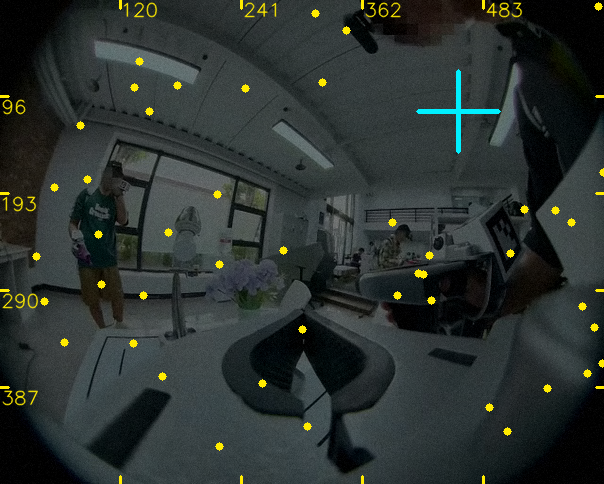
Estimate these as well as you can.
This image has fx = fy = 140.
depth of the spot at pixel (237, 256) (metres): 3.09
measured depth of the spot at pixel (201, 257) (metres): 2.44
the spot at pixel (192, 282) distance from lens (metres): 2.07
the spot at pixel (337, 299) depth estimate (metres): 2.77
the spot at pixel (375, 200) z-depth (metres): 5.58
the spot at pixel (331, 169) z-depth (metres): 2.80
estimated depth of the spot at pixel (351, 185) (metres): 3.24
